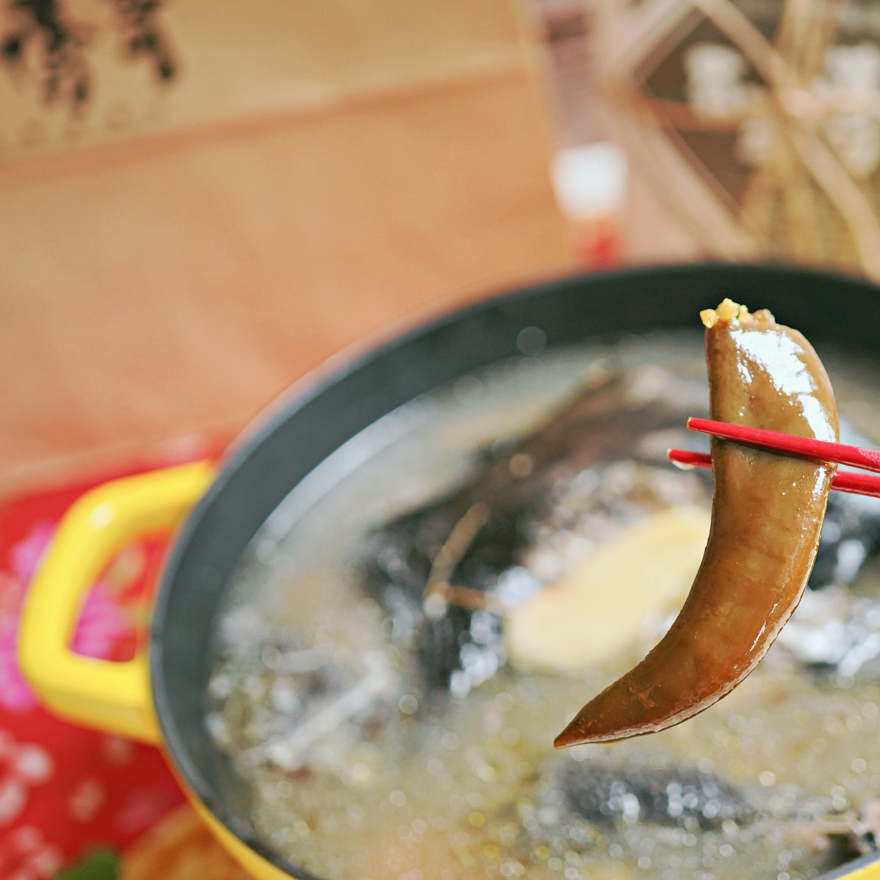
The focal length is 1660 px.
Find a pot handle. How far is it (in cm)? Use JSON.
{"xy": [71, 587], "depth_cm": 44.7}
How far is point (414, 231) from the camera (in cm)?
61.4
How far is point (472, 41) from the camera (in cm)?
57.0
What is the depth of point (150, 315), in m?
0.600
